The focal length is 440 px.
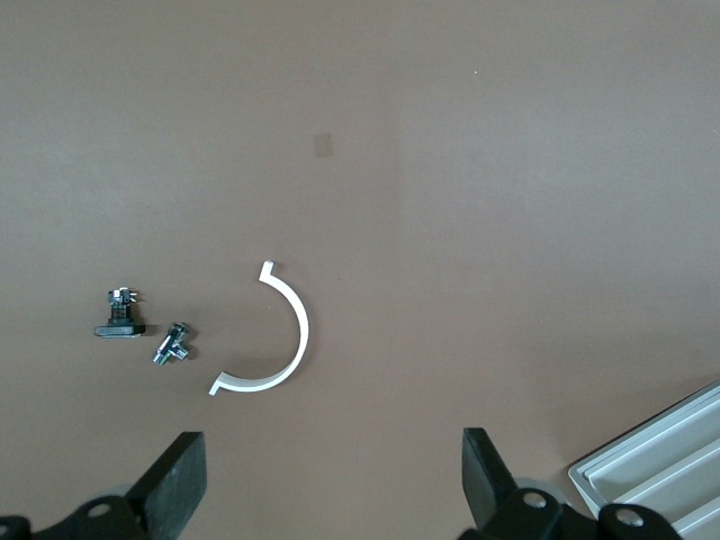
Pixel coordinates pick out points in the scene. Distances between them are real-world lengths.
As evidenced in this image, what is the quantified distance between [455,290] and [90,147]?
0.508 metres

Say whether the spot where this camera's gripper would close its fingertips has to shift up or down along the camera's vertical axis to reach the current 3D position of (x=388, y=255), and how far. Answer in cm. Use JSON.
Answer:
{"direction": "up", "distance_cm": 8.7}

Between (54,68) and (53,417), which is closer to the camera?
(54,68)

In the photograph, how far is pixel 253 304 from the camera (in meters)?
0.582

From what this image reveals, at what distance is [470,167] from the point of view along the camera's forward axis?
1.843 feet

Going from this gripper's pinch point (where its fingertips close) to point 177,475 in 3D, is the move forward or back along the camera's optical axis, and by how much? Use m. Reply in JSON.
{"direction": "back", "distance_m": 0.036}

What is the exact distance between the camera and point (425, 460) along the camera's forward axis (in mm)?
612

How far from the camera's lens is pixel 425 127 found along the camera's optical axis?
1.822 ft

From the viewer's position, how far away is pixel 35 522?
61.8 cm

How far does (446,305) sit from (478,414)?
162 mm

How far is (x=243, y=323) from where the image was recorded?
586mm

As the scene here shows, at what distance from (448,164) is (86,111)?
46.7 centimetres

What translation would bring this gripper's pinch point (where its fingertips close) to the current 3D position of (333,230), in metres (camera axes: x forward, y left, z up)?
(0.406, 0.029, 0.121)

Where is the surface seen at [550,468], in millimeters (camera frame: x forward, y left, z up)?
(615, -266, -275)

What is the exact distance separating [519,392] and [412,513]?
0.233 meters

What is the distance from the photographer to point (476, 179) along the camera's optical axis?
0.564 metres

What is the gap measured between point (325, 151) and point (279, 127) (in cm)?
6.5

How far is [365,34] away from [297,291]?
1.106 feet

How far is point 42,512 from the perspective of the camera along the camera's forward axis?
0.616 m

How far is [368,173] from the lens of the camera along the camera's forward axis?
1.843ft

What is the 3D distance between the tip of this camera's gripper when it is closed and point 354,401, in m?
0.450

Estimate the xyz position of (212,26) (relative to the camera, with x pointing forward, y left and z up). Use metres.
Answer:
(0.537, 0.188, 0.309)

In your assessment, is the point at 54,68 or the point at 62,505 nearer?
the point at 54,68

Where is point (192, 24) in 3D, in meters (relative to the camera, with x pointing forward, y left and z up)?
(0.537, 0.212, 0.312)

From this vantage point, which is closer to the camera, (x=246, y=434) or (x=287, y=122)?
(x=287, y=122)
